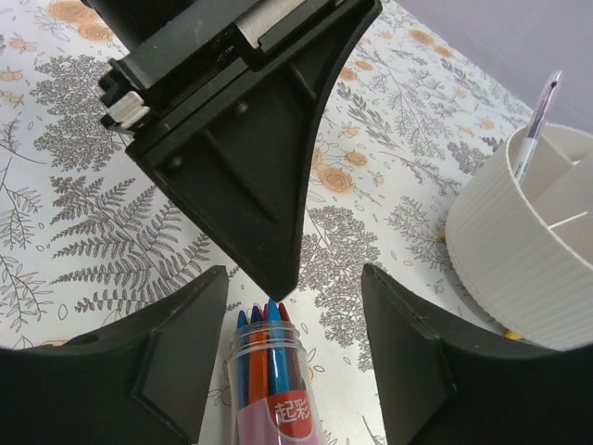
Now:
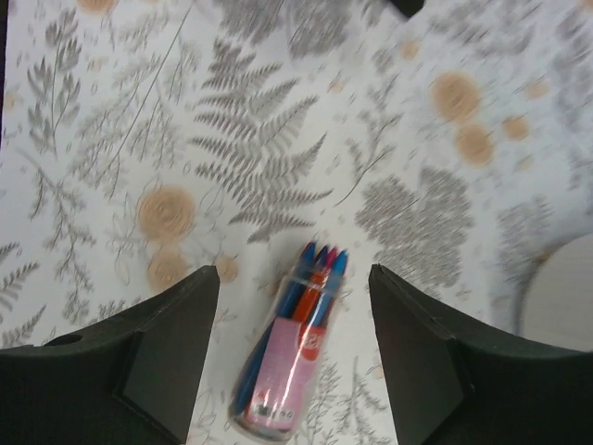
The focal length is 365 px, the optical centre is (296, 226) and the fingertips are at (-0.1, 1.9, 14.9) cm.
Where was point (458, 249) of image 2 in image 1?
[379, 261]
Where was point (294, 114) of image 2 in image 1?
[168, 211]
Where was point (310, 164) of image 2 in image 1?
[206, 248]
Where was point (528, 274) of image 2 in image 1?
[442, 254]
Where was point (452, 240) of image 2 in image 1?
[370, 256]
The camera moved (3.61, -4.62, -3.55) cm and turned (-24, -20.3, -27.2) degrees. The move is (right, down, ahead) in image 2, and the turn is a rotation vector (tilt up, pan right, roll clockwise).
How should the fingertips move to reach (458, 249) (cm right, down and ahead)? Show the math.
Same point in image 1: (379, 261)
Lens distortion: small
Corrected for the turn = (379, 261) rotated by (24, 20.3, 27.2) degrees = (543, 179)
Disparity in x = 543 - 458 = 85 px
Pixels from centre = 543 - 296 = 247 px
Depth = (focal length · move right - pixels from centre · move ahead) / disparity = (365 · 3.61 - 247 · (-3.55)) / 85 = (1317.65 - (-876.85)) / 85 = 2194.5 / 85 = 25.8 cm
Right of the camera = (x - centre x) · depth / focal length = (458 - 296) · 25.8 / 365 = 11.5 cm
Down from the camera = (y - centre y) · depth / focal length = (249 - 226) · 25.8 / 365 = 1.6 cm
Offset = (right, down, depth) - fingertips = (11.5, 1.6, 25.8) - (-0.1, 1.9, 14.9) = (11.6, -0.3, 10.9) cm
Between the fingers? no
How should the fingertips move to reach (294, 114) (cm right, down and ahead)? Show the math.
Same point in image 1: (168, 211)
Lens distortion: small
Corrected for the turn = (168, 211) rotated by (24, 20.3, 27.2) degrees = (353, 22)
Disparity in y = 22 - 114 = -92 px
Pixels from centre = 22 - 226 = -204 px
Depth = (focal length · move down - pixels from centre · move ahead) / disparity = (365 · (-4.62) - (-204) · (-3.55)) / (-92) = (-1686.3 - 724.2) / (-92) = -2410.5 / (-92) = 26.2 cm
Right of the camera = (x - centre x) · depth / focal length = (294 - 296) · 26.2 / 365 = -0.1 cm
Down from the camera = (y - centre y) · depth / focal length = (114 - 226) · 26.2 / 365 = -8.0 cm
Offset = (right, down, depth) - fingertips = (-0.1, -8.0, 26.2) - (-0.1, 1.9, 14.9) = (0.0, -9.9, 11.3) cm
Between the fingers? no
